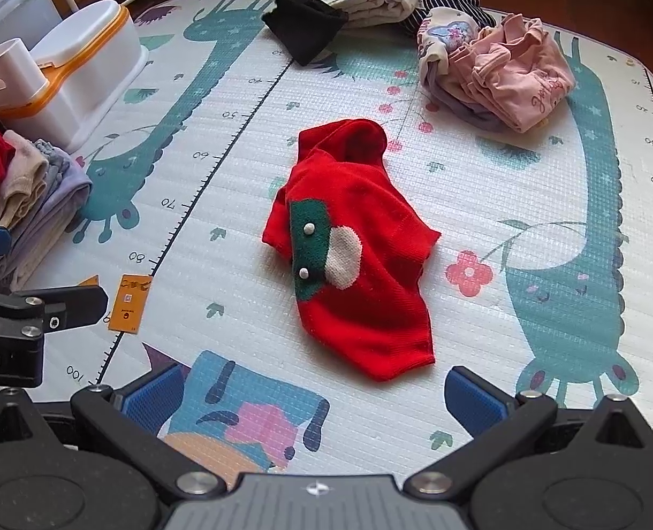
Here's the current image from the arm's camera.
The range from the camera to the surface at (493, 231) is 0.49 metres.
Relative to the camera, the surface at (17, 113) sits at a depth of 0.59 metres.
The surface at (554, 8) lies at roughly 0.75 metres from the camera.
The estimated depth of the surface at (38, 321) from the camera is 0.11 metres.
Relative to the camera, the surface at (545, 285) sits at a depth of 0.45 metres.
